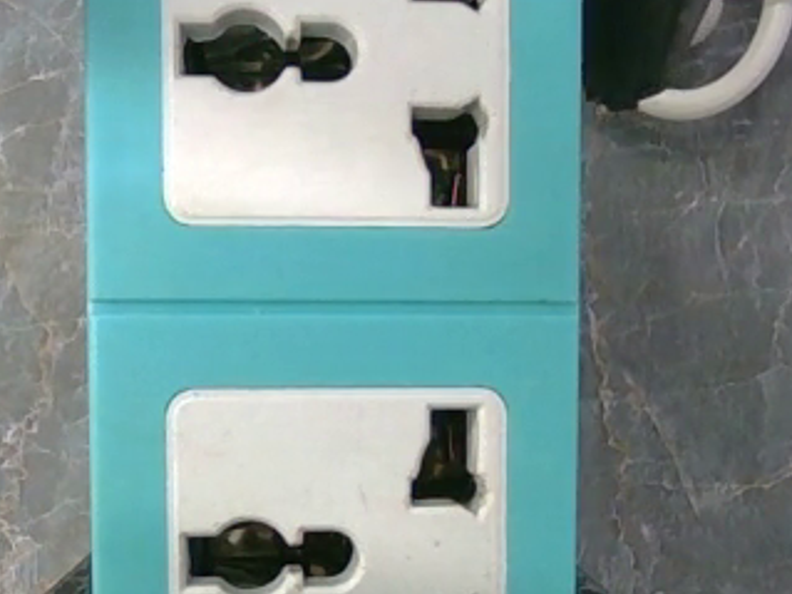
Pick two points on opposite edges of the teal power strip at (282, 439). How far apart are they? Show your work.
True size ≈ 4.8 cm
Edges: (93, 439), (574, 439)
Apparent size = 574 - 93 = 481 px
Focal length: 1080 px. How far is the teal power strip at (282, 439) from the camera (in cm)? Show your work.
Distance = focal length · true size / apparent size = 1080 · 4.8 / 481 = 10.8 cm
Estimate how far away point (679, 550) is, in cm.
24.5
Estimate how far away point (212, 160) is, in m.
0.103
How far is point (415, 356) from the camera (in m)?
0.106
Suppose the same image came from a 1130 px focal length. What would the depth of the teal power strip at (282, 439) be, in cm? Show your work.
Distance = focal length · true size / apparent size = 1130 · 4.8 / 481 = 11.3 cm
